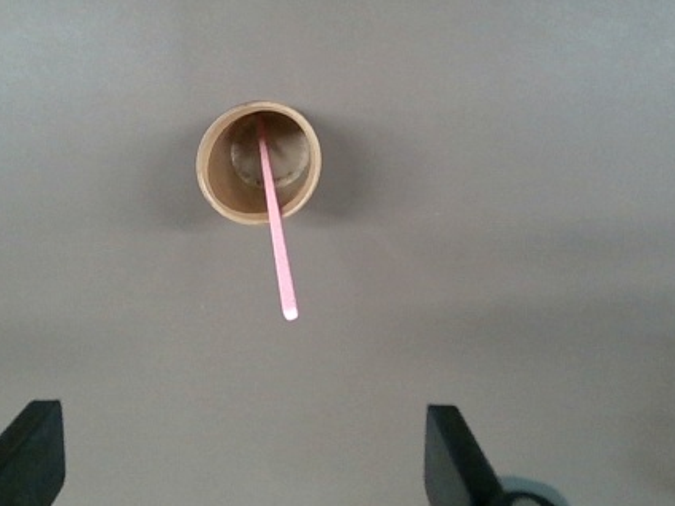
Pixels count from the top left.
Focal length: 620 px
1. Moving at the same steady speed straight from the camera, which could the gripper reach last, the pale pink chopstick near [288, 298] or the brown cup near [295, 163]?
The brown cup.
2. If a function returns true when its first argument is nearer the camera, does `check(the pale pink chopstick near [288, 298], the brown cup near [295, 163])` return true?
Yes.
